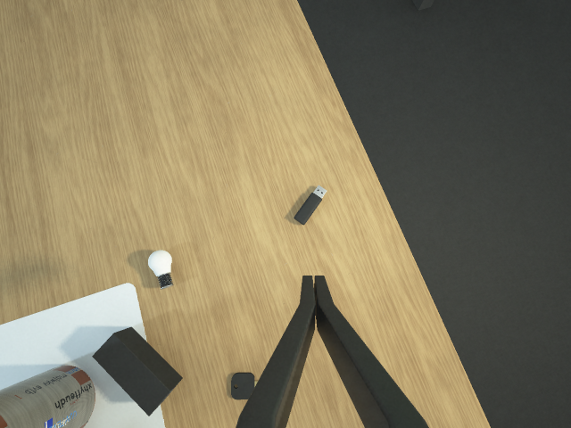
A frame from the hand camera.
How far apart are the jaw tips and the bulb (centimeters)? Just the number.
19.1
what in-plane offset gets the end effector aligned with the key in the wrist cam view
Report lengths in centimeters. Just the number. Count left and down as positive.
(+6.0, +16.0)
How far is the key in front of your fingers, counting only the direction they point (centimeters)? Just the number.
6.9
